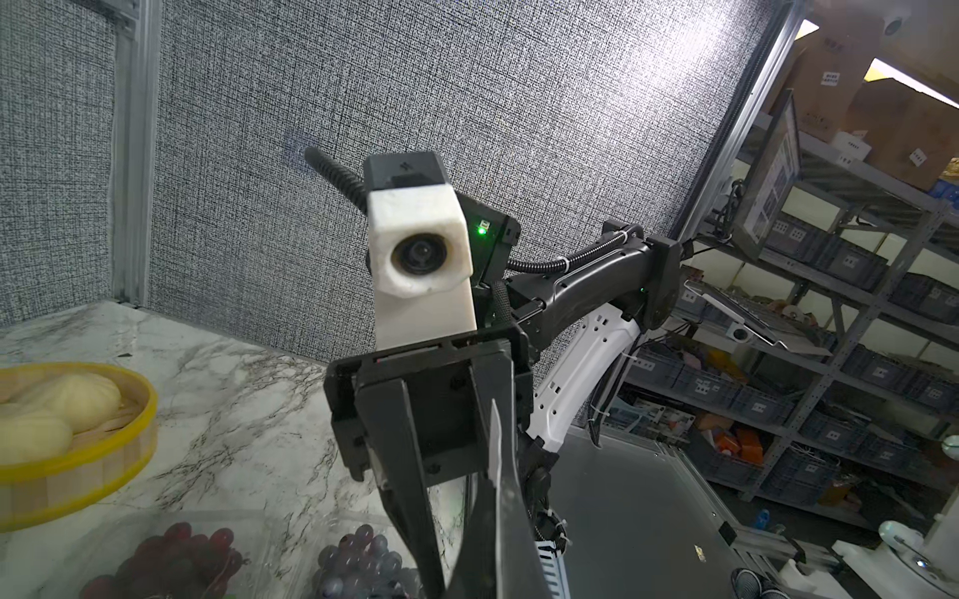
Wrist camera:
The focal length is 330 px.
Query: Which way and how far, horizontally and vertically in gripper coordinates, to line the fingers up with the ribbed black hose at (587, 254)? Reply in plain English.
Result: Move 0.101 meters right and 0.025 meters down.
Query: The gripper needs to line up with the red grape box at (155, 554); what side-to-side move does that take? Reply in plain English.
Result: Looks like 0.266 meters left.
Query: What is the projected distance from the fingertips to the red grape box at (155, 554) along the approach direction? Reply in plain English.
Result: Still 0.090 meters.
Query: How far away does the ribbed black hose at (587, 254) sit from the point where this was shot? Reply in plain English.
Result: Its depth is about 0.346 meters.
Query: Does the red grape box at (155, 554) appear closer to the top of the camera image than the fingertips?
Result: No.
